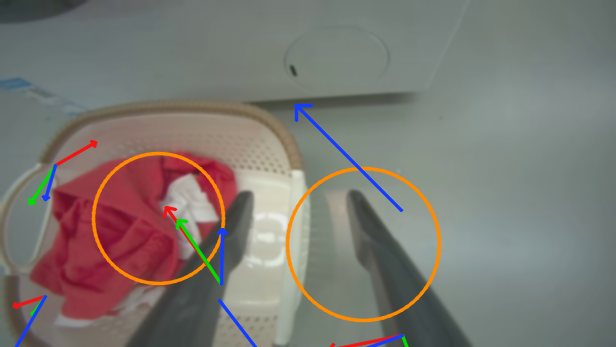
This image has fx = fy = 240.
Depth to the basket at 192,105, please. About 202 millimetres
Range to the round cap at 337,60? About 254 millimetres
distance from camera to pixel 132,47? About 239 millimetres
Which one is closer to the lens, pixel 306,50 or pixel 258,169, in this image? Pixel 306,50
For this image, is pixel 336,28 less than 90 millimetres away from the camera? No
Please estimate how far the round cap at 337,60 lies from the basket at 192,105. About 157 millimetres
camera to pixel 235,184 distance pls About 308 millimetres
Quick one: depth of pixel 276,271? About 290 millimetres
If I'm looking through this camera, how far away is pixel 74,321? About 212 millimetres
